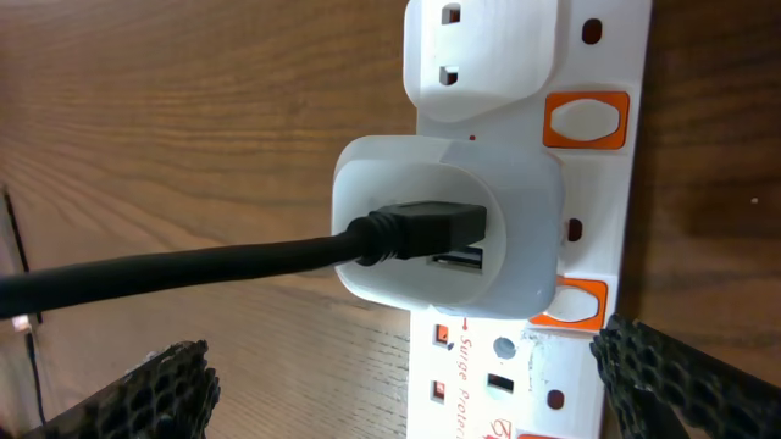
In the left-right direction, how far is the socket at pixel <610, 61> from the fingers, in cm?
Answer: Right: 5.9 cm.
Along the approach vector, what's the offset from the TCP to the socket at pixel <610, 61>, in cm?
Answer: 4.1 cm.
Am I supposed to move up or down in my camera frame to point at the socket at pixel <610, 61>?
Answer: Up.
